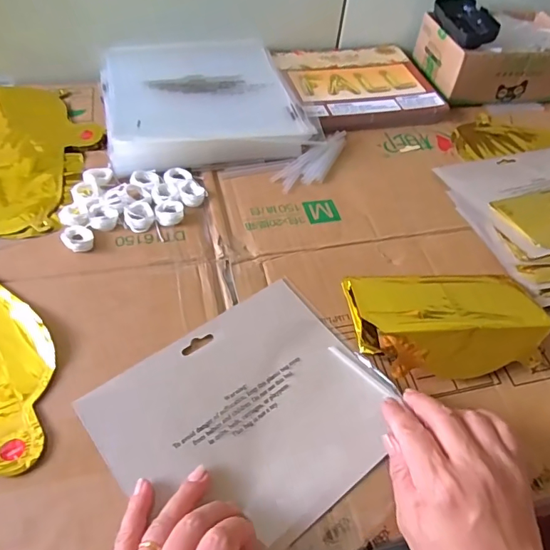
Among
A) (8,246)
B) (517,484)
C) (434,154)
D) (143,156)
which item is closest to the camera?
(517,484)

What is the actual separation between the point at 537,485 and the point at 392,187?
31.0cm

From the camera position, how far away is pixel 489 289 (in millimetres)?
413

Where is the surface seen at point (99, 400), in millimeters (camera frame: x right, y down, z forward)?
(-126, 90, 341)

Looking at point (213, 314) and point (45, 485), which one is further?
point (213, 314)

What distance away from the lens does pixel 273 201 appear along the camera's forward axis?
49.4 cm

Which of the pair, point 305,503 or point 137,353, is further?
point 137,353

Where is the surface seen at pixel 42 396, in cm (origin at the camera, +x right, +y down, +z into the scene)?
(-16.9, 8.8, 34.6)

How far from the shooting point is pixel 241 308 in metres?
0.407

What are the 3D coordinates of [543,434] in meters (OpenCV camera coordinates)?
(0.205, 0.122, 0.363)

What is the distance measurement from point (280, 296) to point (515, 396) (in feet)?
0.678

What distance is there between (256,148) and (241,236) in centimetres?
12.6

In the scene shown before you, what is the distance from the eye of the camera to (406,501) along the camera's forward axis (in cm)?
29.8

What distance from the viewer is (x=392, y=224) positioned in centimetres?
48.2

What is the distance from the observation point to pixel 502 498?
0.886 ft

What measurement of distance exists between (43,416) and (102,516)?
85mm

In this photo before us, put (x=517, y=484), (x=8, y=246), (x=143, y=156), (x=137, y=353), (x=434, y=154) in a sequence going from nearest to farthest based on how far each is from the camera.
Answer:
(x=517, y=484), (x=137, y=353), (x=8, y=246), (x=143, y=156), (x=434, y=154)

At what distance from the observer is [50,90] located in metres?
0.591

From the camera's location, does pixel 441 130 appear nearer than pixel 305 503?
No

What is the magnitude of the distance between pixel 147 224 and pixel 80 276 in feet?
0.263

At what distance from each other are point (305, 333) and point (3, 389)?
23.2 cm

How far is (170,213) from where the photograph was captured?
18.30 inches

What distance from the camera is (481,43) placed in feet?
1.949
